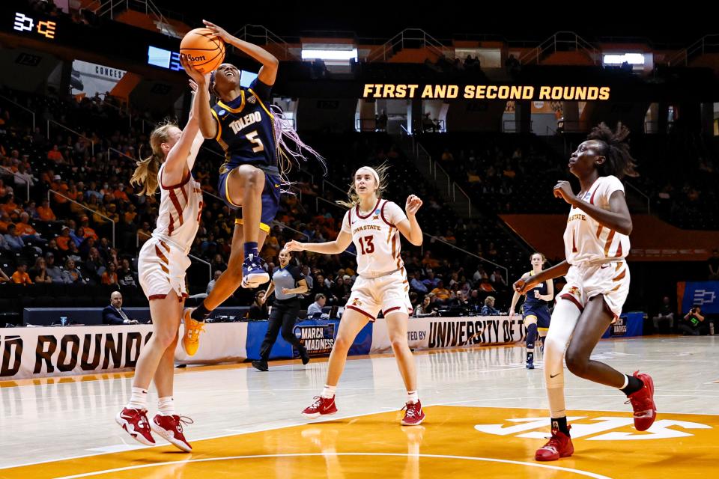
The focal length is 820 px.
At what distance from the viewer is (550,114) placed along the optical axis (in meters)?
42.0

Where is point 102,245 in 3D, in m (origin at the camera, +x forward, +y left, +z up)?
(17.92, 5.61, -0.12)

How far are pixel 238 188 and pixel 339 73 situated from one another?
26693 mm

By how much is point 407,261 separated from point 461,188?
26.8ft

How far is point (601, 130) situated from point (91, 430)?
16.0 feet

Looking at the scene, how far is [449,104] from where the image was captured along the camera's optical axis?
38344 mm

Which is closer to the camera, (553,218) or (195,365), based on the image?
(195,365)

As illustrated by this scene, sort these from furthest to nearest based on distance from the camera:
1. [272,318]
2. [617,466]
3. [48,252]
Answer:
1. [48,252]
2. [272,318]
3. [617,466]

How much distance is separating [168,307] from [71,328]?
7.88 m

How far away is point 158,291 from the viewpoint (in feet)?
19.3

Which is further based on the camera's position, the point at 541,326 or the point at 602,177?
the point at 541,326

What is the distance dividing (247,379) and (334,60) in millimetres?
24288

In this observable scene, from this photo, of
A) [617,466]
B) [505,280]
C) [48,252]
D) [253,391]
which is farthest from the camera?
[505,280]

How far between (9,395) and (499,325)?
49.1 ft

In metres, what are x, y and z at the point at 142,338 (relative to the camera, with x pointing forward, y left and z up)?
(13.96, 3.70, -1.69)

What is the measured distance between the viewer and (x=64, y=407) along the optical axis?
8750mm

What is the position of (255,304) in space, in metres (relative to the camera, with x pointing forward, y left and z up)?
(17.00, 2.15, -1.36)

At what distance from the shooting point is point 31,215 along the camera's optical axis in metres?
18.0

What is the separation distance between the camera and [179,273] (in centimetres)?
598

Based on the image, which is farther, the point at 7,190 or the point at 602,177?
the point at 7,190

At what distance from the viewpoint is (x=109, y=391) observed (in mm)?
10398

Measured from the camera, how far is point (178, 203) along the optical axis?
5.99m

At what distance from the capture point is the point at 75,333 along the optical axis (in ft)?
43.0
